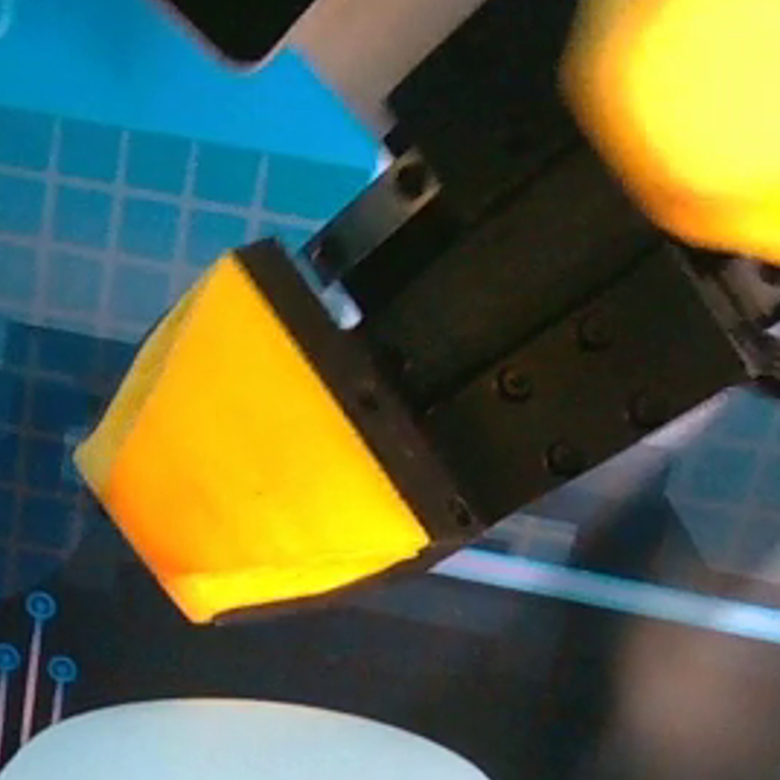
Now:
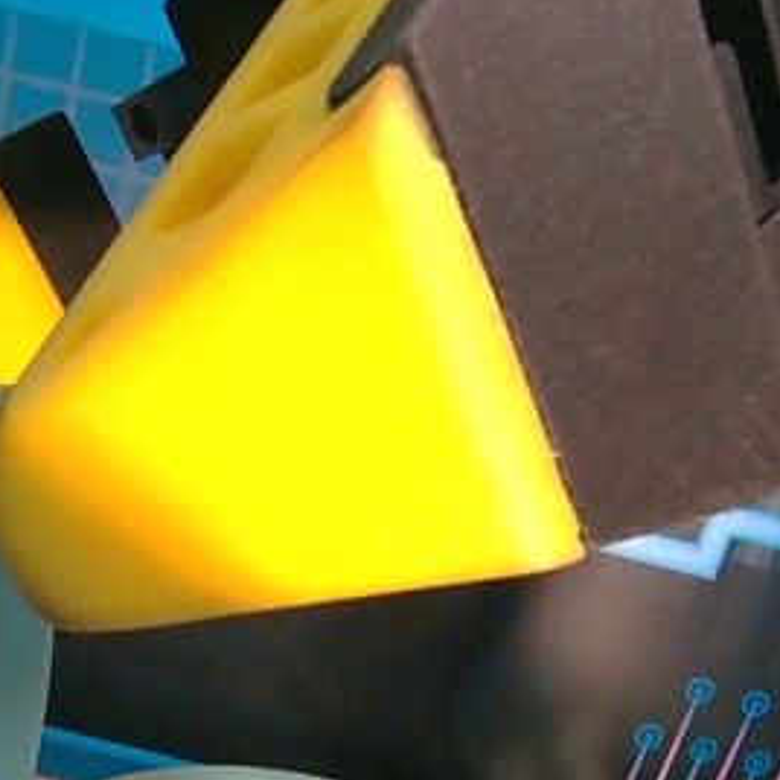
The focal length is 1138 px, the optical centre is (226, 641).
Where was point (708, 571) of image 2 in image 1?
out of view
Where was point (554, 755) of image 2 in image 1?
out of view
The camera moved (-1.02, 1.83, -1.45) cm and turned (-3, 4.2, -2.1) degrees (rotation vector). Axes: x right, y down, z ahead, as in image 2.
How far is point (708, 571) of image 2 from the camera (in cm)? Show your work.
In image 1: out of view, so can't triangulate
Estimated depth: about 67.4 cm
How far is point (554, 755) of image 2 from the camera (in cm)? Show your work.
In image 1: out of view, so can't triangulate
Estimated depth: about 72.7 cm
